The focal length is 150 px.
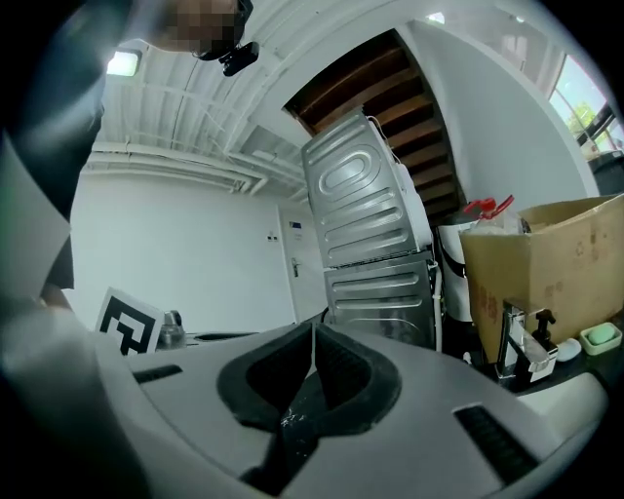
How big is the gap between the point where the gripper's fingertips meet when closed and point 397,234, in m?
0.57

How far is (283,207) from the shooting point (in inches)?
103.25

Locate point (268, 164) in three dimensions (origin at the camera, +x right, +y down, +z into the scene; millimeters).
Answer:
(-589, -1114, 1728)

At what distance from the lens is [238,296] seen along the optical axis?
1.74m

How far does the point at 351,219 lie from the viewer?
0.68m

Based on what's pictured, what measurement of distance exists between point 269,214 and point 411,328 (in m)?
2.38

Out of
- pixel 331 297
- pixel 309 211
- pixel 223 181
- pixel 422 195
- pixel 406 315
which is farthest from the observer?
pixel 309 211

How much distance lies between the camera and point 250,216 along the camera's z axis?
211.9cm

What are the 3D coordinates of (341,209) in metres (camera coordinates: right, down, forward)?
(0.140, -0.201, 0.713)

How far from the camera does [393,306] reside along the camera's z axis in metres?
0.56

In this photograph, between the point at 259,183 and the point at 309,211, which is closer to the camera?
the point at 259,183

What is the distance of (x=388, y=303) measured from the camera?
57.3 cm

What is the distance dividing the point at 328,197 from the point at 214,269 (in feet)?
5.38

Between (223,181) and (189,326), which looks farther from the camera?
(223,181)

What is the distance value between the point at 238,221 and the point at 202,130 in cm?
127.5

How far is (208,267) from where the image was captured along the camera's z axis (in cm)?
156.7

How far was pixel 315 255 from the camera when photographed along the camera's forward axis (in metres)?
2.92

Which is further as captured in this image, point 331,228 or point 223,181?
point 223,181

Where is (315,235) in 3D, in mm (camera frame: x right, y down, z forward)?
(36, -291, 3061)

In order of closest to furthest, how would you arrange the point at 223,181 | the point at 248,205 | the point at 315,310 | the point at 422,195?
the point at 422,195 → the point at 223,181 → the point at 248,205 → the point at 315,310

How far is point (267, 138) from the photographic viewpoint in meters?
1.59

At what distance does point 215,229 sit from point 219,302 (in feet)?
3.08

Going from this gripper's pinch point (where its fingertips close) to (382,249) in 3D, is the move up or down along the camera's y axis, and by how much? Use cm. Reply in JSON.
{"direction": "up", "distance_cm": 5.4}

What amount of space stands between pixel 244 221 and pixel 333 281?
5.894 feet

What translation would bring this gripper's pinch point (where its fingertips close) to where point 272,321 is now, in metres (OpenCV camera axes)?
(-0.592, 0.994, 1.875)

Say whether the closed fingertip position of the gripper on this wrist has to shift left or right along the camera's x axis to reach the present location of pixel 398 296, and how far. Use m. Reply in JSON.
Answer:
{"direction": "right", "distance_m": 0.357}

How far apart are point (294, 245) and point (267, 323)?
136.1 cm
